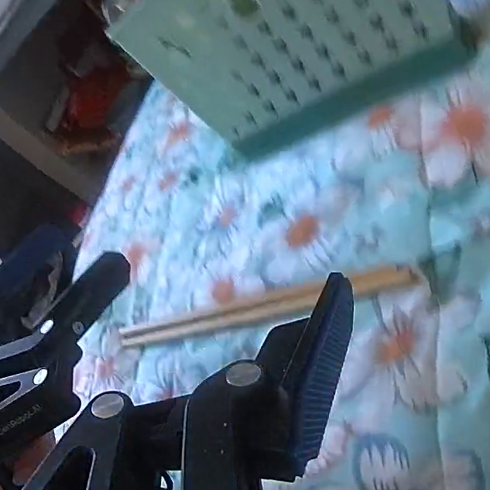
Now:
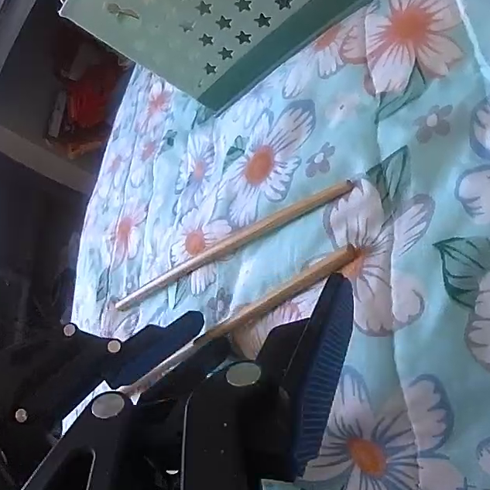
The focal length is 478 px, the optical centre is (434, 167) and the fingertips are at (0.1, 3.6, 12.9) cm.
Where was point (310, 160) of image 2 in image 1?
[358, 237]
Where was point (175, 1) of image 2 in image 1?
[230, 49]
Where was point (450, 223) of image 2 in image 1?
out of view
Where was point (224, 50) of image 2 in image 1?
[270, 105]
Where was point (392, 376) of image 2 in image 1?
[434, 449]
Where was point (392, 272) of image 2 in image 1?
[437, 356]
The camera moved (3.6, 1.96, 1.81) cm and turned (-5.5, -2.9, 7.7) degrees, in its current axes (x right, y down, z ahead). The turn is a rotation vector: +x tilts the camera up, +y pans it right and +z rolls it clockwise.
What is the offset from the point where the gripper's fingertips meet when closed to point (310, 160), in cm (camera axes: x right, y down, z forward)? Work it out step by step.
In image 1: (358, 237)
Lens distortion: small
Without the rotation = (358, 237) rotated by (5.5, 2.9, -7.7) degrees = (390, 198)
Parallax in x = 390 − 310 = 80 px
Pixels from centre = 390 − 434 = -44 px
Depth = (focal length × move right − pixels from centre × move ahead) ÷ parallax = (478 × 3.6 − (-44) × 1.81) ÷ 80 = (1720.8 − (-79.64)) ÷ 80 = 1800.44 ÷ 80 = 22.5 cm
Right of the camera ≈ -6.0 cm
Down from the camera ≈ -0.3 cm
Offset = (right, down, depth) − fingertips = (-6.0, -0.3, 22.5) − (0.1, 3.6, 12.9) = (-6.1, -3.9, 9.6) cm
Is that point where the fingertips would close? no
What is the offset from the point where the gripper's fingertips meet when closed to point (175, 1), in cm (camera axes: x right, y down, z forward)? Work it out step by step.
In image 1: (230, 49)
Lens distortion: too large to triangulate
Estimated depth ≈ 24.1 cm
Right of the camera ≈ -15.4 cm
Down from the camera ≈ -9.8 cm
Offset = (right, down, depth) − fingertips = (-15.4, -9.8, 24.1) − (0.1, 3.6, 12.9) = (-15.5, -13.4, 11.2) cm
Is that point where the fingertips would close? no
